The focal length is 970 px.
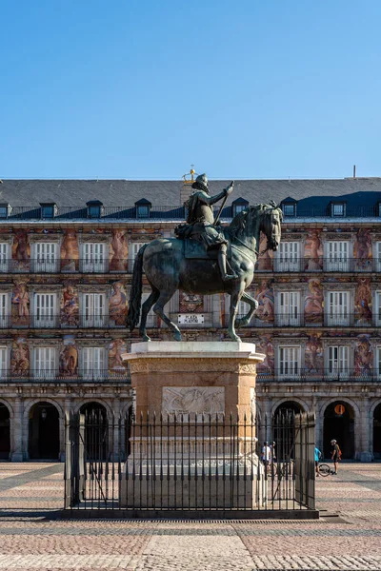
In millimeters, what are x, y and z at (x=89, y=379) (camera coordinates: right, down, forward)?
(-5415, 5008, 51906)

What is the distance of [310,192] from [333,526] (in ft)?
137

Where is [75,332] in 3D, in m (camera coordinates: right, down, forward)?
(-6.16, 2.53, 52.16)

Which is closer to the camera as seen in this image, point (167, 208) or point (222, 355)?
point (222, 355)

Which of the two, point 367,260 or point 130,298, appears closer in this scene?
point 130,298

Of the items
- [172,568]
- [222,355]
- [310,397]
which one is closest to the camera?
[172,568]

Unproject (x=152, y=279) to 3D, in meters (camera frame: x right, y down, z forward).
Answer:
(-0.69, -0.11, 17.84)

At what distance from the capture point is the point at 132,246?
52781mm

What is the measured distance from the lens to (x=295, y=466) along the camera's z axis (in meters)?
19.6

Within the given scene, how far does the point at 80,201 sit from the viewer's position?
55.3 metres

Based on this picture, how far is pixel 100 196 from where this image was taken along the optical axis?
2196 inches

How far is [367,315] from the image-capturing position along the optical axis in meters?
52.2

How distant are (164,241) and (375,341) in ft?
117

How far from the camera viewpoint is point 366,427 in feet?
168

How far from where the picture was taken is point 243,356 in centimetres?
1714

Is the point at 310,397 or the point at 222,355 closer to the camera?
the point at 222,355

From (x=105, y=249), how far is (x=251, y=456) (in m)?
36.6

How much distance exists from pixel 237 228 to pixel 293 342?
3439cm

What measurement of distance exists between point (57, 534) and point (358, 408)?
3876 cm

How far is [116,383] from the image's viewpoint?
2026 inches

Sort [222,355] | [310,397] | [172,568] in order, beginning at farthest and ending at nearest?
[310,397], [222,355], [172,568]

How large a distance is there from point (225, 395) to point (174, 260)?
8.57ft

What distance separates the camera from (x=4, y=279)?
52.5 metres
